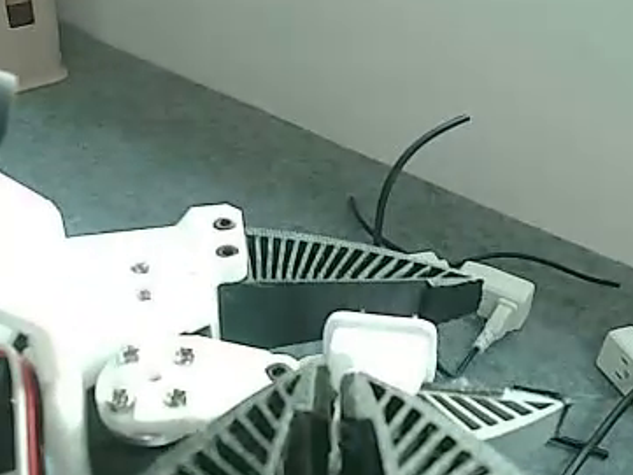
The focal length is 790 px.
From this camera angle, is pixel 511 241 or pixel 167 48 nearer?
pixel 511 241

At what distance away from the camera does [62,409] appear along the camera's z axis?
0.146 meters

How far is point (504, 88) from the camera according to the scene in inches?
22.38

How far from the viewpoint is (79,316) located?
15.9cm

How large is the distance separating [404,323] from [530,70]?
0.413 metres

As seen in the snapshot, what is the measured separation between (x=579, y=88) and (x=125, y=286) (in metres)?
0.437

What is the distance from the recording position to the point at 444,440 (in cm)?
10.0

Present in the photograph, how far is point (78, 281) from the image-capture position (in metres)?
0.172

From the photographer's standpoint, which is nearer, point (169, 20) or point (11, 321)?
point (11, 321)

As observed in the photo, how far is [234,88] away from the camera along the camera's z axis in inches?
29.13

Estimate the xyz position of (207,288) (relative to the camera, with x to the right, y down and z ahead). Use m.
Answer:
(-0.024, 0.011, 0.181)

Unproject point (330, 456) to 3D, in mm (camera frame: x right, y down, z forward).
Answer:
(2, 32, 115)

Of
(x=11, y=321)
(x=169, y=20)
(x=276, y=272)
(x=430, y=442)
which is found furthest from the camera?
(x=169, y=20)

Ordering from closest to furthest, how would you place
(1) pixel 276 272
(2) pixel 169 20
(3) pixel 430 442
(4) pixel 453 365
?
(3) pixel 430 442 → (1) pixel 276 272 → (4) pixel 453 365 → (2) pixel 169 20

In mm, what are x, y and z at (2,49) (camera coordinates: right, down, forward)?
(-262, -158, 697)

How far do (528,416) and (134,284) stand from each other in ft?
0.293

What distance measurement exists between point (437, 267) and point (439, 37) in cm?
41.1

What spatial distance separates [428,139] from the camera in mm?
587

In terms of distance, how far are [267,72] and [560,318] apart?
13.73 inches

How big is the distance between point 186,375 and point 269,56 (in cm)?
57.1

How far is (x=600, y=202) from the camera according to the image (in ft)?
1.855

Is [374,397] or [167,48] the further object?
[167,48]

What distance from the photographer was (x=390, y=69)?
62.1 centimetres
